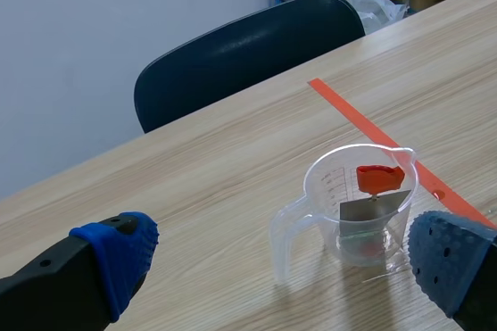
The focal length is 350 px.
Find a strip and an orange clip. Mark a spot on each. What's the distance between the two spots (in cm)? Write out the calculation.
Strip: pixel (453, 202), depth ~ 35.5 cm
Orange clip: pixel (376, 178), depth ~ 17.5 cm
Offset across the image ~ 14.2 cm
Depth offset = 35.5 - 17.5 = 18.0 cm
Total distance = sqrt(offset across the image**2 + depth offset**2) = sqrt(14.2**2 + 18.0**2) = 22.9 cm
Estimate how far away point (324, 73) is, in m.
0.579
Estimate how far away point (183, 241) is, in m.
0.420
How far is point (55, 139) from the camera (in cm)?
75.0
